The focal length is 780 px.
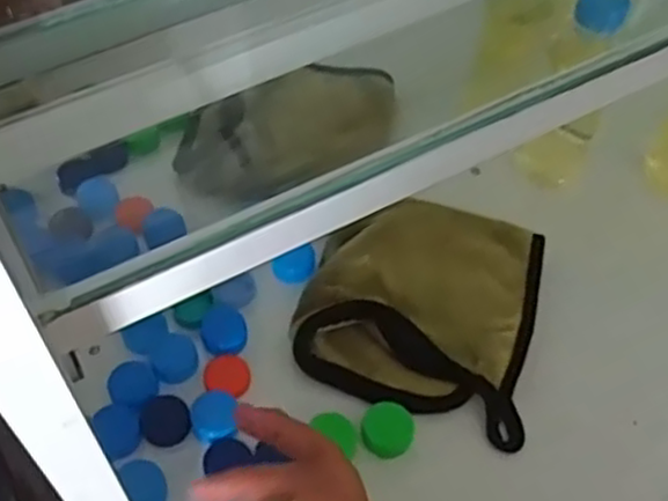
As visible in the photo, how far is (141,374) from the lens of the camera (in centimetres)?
51.4

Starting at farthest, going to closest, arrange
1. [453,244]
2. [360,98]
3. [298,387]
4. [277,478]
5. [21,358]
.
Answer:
[360,98] > [453,244] > [298,387] > [277,478] > [21,358]

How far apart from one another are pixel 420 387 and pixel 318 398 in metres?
0.066

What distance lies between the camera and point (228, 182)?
60.6cm

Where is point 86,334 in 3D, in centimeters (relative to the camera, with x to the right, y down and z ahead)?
(-17.2, 5.9, 53.4)

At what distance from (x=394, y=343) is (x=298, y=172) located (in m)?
0.166

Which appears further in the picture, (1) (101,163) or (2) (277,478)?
(1) (101,163)

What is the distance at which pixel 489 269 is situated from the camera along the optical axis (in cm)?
55.7

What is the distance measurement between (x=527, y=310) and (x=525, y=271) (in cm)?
3.2

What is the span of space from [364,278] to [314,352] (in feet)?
0.202

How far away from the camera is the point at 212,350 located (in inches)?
20.71

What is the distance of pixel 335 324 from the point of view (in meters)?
0.524

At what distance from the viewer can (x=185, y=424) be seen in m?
0.499

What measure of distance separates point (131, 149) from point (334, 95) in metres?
0.171

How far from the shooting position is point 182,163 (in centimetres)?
61.0

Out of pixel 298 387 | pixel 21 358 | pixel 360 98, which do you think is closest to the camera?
pixel 21 358

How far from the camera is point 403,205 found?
57.2 cm

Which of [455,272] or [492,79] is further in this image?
[492,79]

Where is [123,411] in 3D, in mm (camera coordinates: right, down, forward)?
(-136, 104, 496)

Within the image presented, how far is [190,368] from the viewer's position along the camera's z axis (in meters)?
0.520

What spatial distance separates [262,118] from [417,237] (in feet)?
0.521

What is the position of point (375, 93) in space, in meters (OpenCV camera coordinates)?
(0.034, -0.129, 0.646)
